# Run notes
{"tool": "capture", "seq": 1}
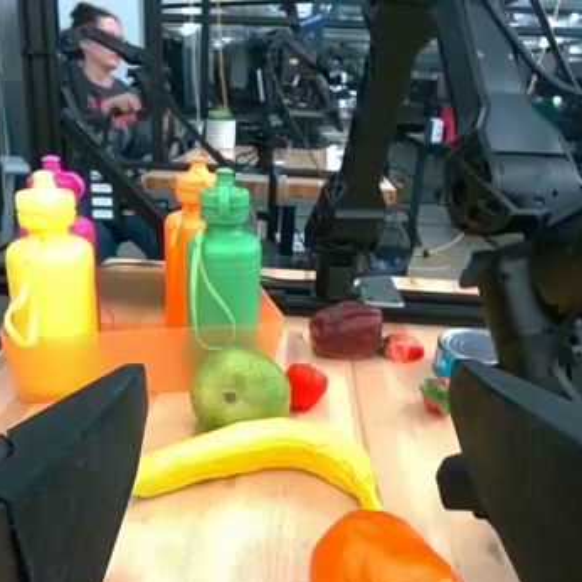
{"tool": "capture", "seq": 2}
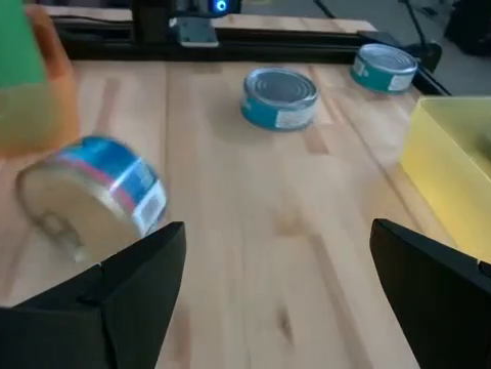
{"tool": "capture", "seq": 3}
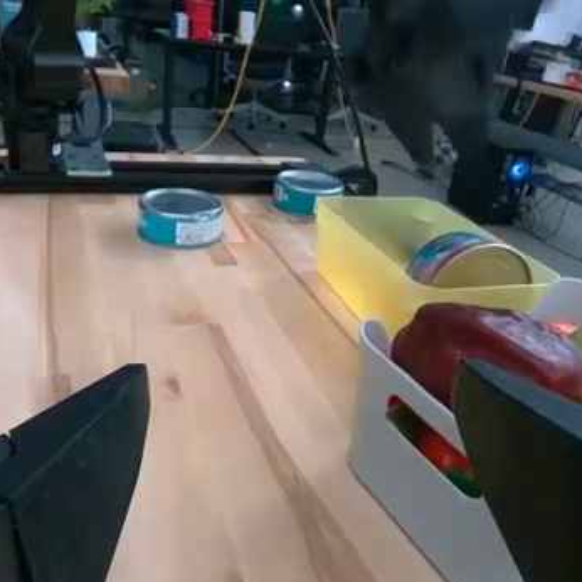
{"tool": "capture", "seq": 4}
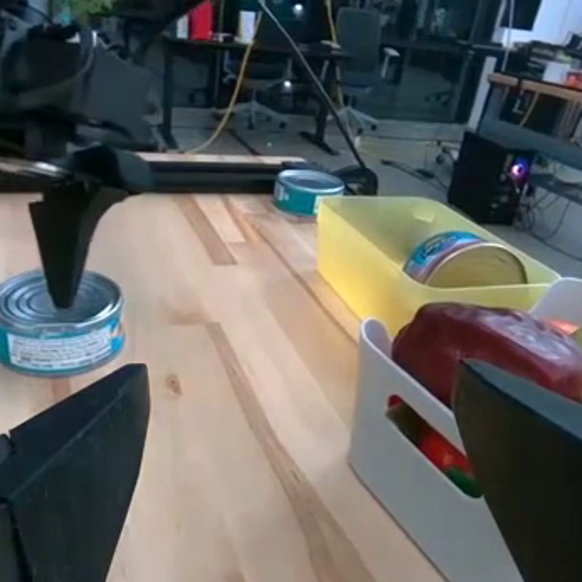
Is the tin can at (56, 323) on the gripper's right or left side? Left
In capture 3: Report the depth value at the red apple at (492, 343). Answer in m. 0.217m
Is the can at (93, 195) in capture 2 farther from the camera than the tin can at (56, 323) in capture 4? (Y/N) N
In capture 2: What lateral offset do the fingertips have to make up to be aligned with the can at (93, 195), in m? 0.099m left
